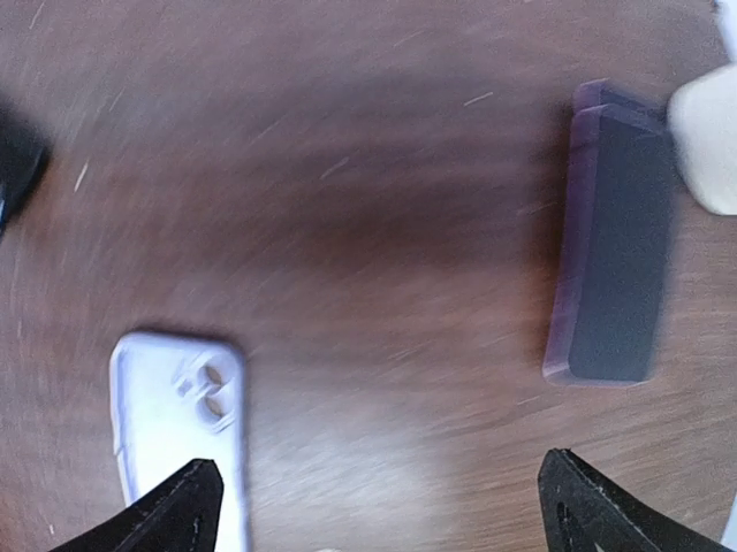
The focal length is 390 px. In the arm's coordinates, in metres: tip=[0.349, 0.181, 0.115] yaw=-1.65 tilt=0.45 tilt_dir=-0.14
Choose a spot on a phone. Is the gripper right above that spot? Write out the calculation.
Phone: at (177, 388)
Going straight down, the gripper lands at: (373, 387)
Offset right in the image: about -0.107 m
Offset up in the image: about -0.002 m
Image right, in the arm's axes = (cos(yaw), sin(yaw)) = (cos(-1.65), sin(-1.65)) = (-0.079, -0.997)
Image up, in the arm's axes = (-sin(yaw), cos(yaw)) = (0.997, -0.079)
Move = offset right * image right + offset up * image up = -0.107 * (-0.079, -0.997) + (-0.002) * (0.997, -0.079) = (0.006, 0.107) m
New position = tip + move = (0.349, 0.181) + (0.006, 0.107) = (0.355, 0.288) m
Distance to move = sqrt(0.006^2 + 0.107^2) = 0.107 m
Lined up (within 0.02 m)? 0.107 >= 0.02, so no
